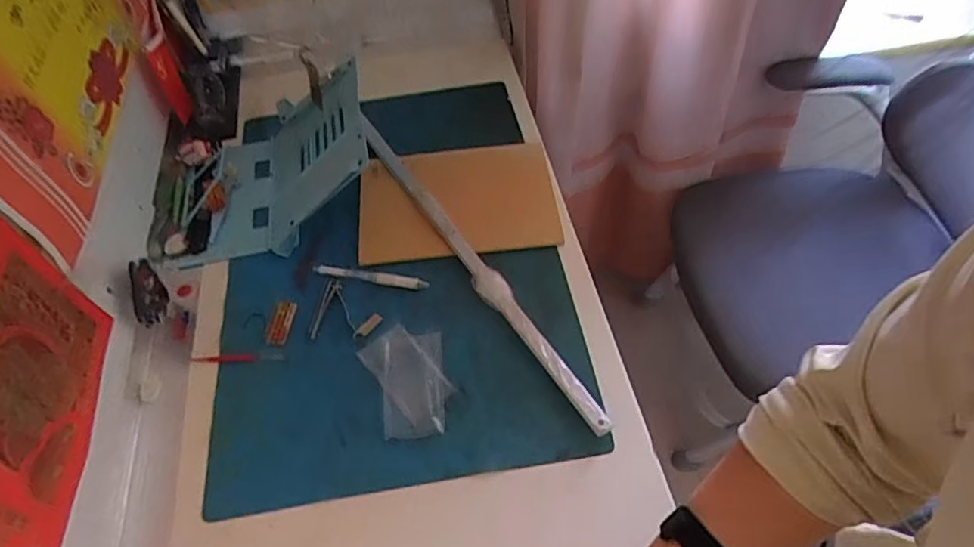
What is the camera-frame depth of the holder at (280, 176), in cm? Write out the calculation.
Edge pixels: (356, 61), (179, 268)
True span parallel to the image plane ≈ 34.3 cm
Apparent span = √((356 − 179)² + (268 − 61)²) = 272 px
Focal length ≈ 580 px
Distance from the camera = focal length × true span ÷ apparent span = 580 × 34.3 ÷ 272 = 73.1 cm
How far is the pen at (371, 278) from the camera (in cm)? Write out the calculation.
Edge pixels: (313, 268), (429, 286)
True span parallel to the image plane ≈ 13.6 cm
Apparent span = √((429 − 313)² + (286 − 268)²) = 117 px
Distance from the camera = focal length × true span ÷ apparent span = 580 × 13.6 ÷ 117 = 67.4 cm
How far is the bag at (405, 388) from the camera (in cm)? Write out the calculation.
Edge pixels: (393, 325), (423, 438)
True span parallel to the image plane ≈ 12.0 cm
Apparent span = √((423 − 393)² + (438 − 325)²) = 117 px
Distance from the camera = focal length × true span ÷ apparent span = 580 × 12.0 ÷ 117 = 59.5 cm
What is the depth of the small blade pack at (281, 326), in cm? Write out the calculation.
Edge pixels: (287, 300), (273, 346)
True span parallel to the image plane ≈ 5.4 cm
Apparent span = √((287 − 273)² + (346 − 300)²) = 48 px
Distance from the camera = focal length × true span ÷ apparent span = 580 × 5.4 ÷ 48 = 65.2 cm
